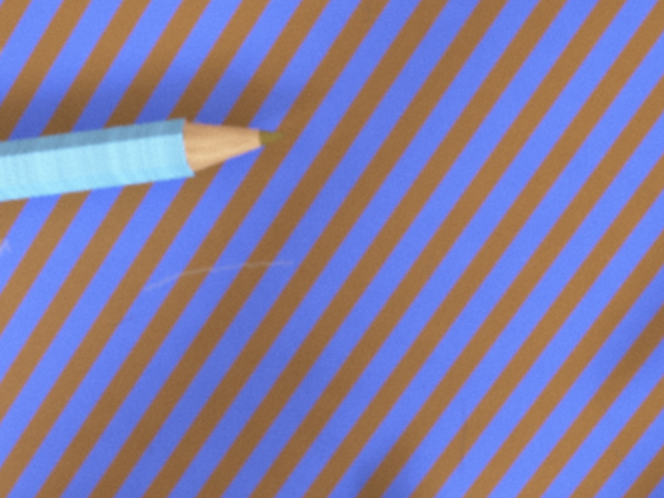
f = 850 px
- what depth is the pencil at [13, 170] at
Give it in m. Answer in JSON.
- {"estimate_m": 0.139}
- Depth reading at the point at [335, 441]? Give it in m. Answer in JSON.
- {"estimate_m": 0.154}
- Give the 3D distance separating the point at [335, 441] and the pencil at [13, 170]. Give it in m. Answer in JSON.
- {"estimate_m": 0.071}
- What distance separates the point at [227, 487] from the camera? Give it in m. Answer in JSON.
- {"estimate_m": 0.156}
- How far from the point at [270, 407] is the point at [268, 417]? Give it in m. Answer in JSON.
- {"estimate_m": 0.002}
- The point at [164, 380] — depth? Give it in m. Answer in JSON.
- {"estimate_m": 0.153}
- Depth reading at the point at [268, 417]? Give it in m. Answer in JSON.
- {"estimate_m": 0.154}
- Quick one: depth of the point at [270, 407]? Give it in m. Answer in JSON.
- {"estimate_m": 0.153}
